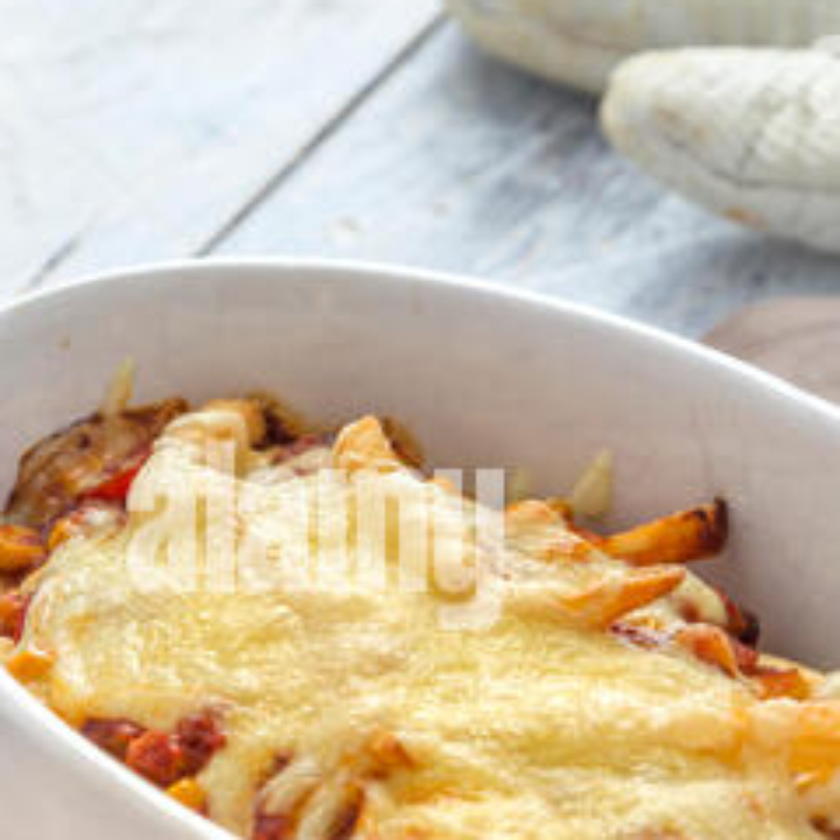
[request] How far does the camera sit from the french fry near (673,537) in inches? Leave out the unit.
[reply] 34.2
